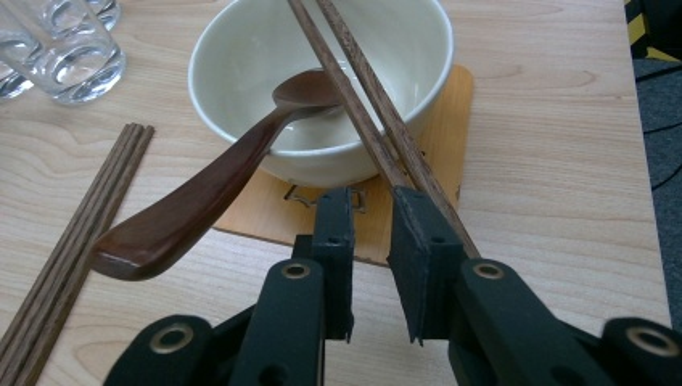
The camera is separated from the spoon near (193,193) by 3.7 inches.
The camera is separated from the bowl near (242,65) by 7.6 inches.
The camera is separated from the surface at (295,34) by 8.1 inches.
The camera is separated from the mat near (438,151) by 7.9 inches.
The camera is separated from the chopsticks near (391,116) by 4.4 inches.
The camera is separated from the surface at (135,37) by 11.6 inches.
